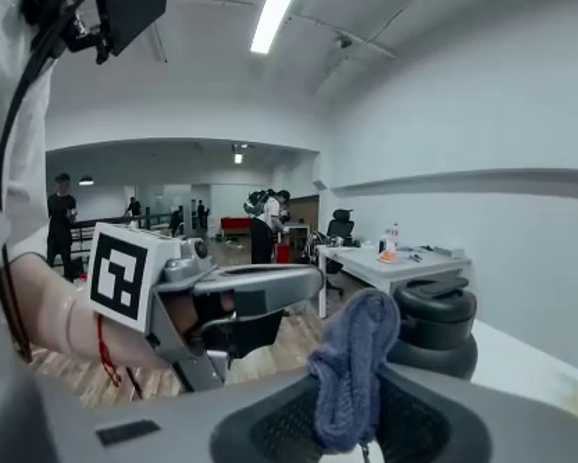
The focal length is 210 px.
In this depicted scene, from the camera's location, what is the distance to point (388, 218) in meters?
2.334

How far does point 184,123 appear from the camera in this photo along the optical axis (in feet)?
10.839

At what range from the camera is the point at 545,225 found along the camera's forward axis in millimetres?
726

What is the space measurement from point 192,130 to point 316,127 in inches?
82.49

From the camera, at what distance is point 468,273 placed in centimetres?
130.6

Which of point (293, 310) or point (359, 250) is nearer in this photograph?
point (359, 250)

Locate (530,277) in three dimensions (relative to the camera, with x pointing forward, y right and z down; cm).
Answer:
(80.6, 162.0, 26.7)

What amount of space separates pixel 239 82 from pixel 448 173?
3.518 m

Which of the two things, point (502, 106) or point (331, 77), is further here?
point (331, 77)

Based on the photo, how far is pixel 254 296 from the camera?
0.514 feet

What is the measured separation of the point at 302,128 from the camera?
12.238ft

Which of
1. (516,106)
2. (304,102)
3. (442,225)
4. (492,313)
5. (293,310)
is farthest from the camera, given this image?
(304,102)

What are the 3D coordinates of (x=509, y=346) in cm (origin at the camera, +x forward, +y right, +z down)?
(30.0, 56.3, 29.9)

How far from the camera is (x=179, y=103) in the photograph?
127.29 inches

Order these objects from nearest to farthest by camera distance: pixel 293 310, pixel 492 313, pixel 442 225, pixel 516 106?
pixel 516 106
pixel 492 313
pixel 442 225
pixel 293 310

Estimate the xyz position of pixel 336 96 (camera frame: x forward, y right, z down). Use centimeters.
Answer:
(340.3, 71.4, -240.5)

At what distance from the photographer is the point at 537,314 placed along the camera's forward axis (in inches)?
28.13

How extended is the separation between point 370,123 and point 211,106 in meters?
2.530

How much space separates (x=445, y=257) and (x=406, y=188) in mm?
970

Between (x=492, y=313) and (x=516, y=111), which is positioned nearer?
(x=516, y=111)

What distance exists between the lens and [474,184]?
1.272 metres

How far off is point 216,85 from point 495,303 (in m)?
4.670

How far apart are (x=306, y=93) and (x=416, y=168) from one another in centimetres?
277.5
